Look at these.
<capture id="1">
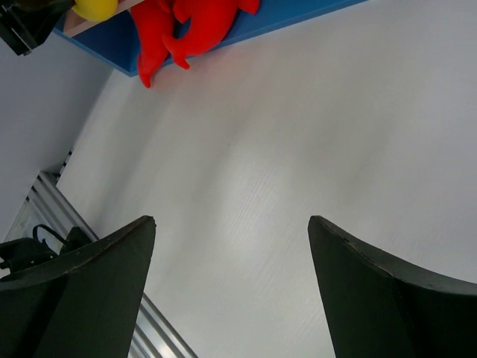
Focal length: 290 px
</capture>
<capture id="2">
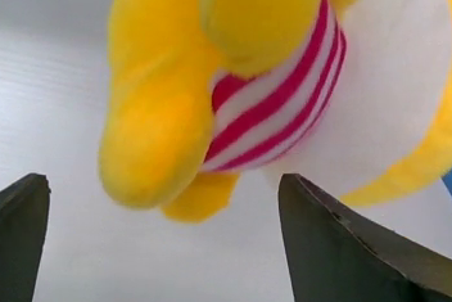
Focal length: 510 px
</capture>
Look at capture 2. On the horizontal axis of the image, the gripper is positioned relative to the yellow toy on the left.
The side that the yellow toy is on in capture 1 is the left.
